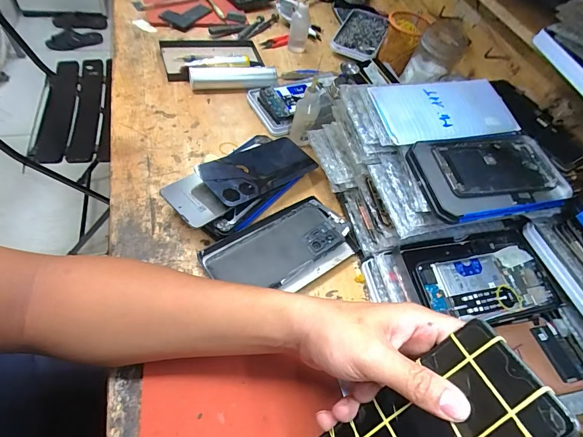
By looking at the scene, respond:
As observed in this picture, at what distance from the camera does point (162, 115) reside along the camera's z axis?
1.629 ft

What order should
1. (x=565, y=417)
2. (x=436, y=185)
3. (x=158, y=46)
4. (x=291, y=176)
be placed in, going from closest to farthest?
(x=565, y=417)
(x=436, y=185)
(x=291, y=176)
(x=158, y=46)

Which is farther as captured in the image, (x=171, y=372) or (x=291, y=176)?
(x=291, y=176)

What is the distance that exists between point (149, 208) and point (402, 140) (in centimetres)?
30.5

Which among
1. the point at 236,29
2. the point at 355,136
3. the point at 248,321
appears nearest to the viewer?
the point at 248,321

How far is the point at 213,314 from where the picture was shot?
27.3cm

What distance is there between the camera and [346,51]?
659mm

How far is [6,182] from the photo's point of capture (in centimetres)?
106.3

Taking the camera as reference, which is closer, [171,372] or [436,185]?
[171,372]

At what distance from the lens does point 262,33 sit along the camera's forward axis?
0.659m

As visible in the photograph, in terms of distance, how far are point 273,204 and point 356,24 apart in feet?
1.640

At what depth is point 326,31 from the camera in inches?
28.06

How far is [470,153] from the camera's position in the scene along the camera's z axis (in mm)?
373

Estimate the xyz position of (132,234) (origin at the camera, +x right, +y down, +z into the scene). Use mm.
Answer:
(-184, 19, 388)

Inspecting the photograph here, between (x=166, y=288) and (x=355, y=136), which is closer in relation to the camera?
(x=166, y=288)

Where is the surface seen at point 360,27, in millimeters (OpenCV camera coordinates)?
(144, -401, 706)

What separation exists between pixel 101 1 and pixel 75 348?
1895 mm

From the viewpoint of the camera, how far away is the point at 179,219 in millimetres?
412

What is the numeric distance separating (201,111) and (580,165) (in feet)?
1.635

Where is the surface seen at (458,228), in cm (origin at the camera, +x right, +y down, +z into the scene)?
(20.3, 1.3, 41.0)

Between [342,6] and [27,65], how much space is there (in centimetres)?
118.2

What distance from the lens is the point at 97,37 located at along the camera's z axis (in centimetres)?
136.4

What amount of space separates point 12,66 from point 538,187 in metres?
1.616
